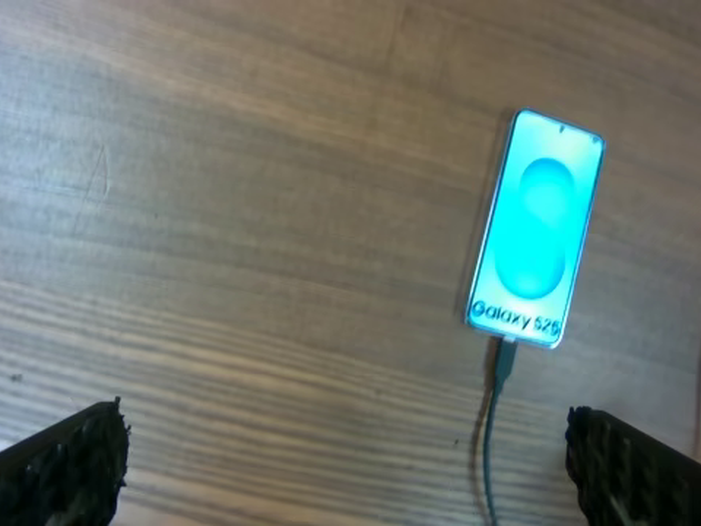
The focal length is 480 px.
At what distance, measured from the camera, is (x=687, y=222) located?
0.34 meters

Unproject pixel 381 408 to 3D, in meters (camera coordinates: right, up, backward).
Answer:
(0.020, -0.091, -0.296)

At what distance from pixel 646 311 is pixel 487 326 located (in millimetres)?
132

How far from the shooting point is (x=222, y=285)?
0.904 feet

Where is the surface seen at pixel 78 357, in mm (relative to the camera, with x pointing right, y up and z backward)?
(-149, -52, -259)

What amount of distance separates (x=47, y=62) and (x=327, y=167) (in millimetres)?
163

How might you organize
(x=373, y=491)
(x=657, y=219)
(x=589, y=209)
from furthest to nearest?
(x=657, y=219) → (x=589, y=209) → (x=373, y=491)

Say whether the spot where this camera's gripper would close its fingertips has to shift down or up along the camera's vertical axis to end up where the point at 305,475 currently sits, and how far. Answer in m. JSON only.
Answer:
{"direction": "down", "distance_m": 0.095}

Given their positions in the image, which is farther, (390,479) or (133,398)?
(390,479)

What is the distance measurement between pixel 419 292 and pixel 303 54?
0.16 metres

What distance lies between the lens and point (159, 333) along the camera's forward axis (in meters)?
0.27

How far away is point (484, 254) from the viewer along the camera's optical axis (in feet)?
1.00

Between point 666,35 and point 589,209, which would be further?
point 666,35

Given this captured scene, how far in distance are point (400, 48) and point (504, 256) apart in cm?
14.8

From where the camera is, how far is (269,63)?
282mm

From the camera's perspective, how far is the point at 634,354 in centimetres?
33.6

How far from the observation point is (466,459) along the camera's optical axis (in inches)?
12.12

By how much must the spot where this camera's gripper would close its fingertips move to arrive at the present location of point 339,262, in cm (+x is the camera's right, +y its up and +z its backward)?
(-0.7, 3.4, -19.5)

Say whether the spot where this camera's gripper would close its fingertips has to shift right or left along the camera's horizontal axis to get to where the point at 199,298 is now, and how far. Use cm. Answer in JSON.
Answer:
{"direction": "left", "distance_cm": 8.7}

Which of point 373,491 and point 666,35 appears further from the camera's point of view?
point 666,35

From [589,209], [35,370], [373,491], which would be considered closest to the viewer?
[35,370]

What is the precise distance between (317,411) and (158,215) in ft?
0.48

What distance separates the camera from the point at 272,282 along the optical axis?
282mm

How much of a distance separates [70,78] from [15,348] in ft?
0.49

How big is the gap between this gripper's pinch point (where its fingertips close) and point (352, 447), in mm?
212

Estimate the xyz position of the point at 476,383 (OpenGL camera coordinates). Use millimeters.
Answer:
(83, -79, -309)

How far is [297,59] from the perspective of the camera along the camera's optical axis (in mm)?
285
